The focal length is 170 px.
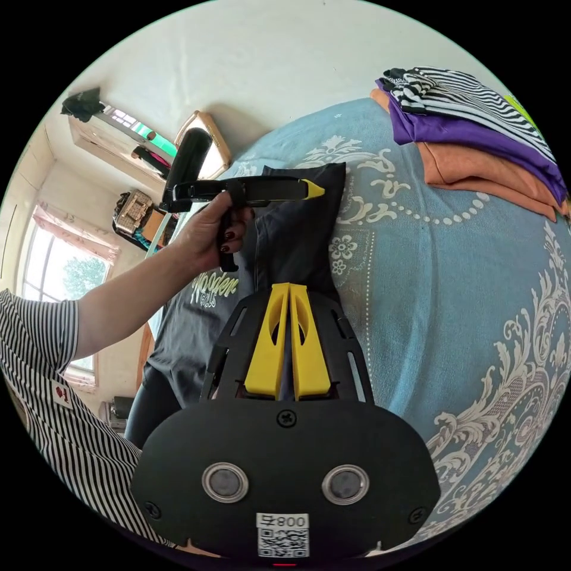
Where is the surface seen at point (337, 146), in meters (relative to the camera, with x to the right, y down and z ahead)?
(0.116, -0.332, 0.291)

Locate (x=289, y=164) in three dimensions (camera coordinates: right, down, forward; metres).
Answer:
(0.004, -0.329, 0.368)

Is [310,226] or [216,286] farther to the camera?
[216,286]

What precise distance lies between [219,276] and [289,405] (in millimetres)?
363

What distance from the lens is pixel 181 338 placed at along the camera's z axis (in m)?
0.393

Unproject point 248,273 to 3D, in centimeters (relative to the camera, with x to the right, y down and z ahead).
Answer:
(-7.0, -2.8, 29.4)

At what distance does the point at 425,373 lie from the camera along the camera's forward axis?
11.5 cm

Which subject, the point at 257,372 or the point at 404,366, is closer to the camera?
the point at 257,372

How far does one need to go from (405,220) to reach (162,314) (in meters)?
0.755

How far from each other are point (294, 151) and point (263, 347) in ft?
1.724

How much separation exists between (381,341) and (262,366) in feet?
0.459

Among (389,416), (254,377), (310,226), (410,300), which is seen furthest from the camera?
(310,226)

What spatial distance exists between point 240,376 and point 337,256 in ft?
0.637

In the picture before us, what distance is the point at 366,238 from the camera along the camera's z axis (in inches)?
7.85

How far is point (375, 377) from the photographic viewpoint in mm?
142

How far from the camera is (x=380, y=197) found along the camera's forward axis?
0.203m

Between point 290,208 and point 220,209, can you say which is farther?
point 290,208

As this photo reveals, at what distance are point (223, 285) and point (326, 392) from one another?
327mm

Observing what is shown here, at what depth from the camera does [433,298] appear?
0.434 ft

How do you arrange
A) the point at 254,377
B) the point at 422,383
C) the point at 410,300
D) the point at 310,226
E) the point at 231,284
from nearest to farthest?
the point at 254,377 → the point at 422,383 → the point at 410,300 → the point at 310,226 → the point at 231,284

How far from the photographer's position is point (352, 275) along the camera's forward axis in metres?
0.195

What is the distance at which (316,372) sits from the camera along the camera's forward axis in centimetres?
6.5

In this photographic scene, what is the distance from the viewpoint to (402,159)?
193 mm
